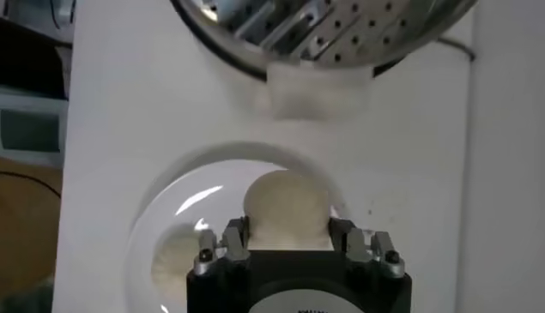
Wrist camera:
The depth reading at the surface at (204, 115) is 41.3 centimeters.
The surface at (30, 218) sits 106.9 centimeters from the camera.
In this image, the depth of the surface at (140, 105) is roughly 40.7 centimeters.
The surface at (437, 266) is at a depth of 43.3 centimeters.
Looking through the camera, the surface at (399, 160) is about 43.1 centimeters away.
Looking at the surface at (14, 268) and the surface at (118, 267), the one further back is the surface at (14, 268).
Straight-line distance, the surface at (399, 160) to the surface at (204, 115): 30.0 centimeters.
